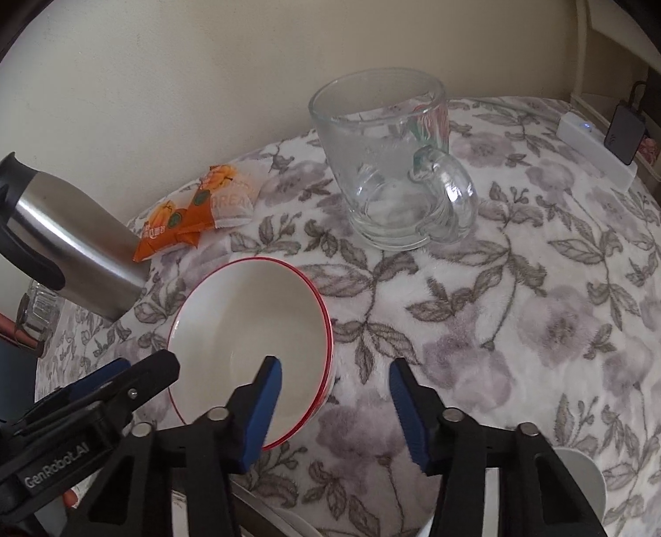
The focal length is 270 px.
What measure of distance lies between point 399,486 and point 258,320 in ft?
0.518

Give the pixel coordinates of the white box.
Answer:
(595, 153)

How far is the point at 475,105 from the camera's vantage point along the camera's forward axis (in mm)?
275

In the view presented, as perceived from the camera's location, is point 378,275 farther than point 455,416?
Yes

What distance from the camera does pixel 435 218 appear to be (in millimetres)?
172

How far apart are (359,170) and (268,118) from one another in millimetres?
270

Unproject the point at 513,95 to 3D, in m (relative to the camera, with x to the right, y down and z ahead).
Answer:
(0.295, -0.293, 0.298)

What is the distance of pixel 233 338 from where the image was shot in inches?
7.83

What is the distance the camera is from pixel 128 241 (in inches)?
10.81

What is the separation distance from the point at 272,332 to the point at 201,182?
195 mm

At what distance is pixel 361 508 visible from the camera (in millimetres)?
119

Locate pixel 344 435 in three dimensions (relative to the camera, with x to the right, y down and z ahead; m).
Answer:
(0.009, 0.106, 0.149)

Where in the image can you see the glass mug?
(393, 167)

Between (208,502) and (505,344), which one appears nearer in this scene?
(208,502)

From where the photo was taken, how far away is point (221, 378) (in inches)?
6.90

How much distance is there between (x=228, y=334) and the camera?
19.0 centimetres

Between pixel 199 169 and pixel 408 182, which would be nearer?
pixel 408 182

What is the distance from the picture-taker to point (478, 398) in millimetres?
135

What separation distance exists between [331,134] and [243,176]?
0.158 metres
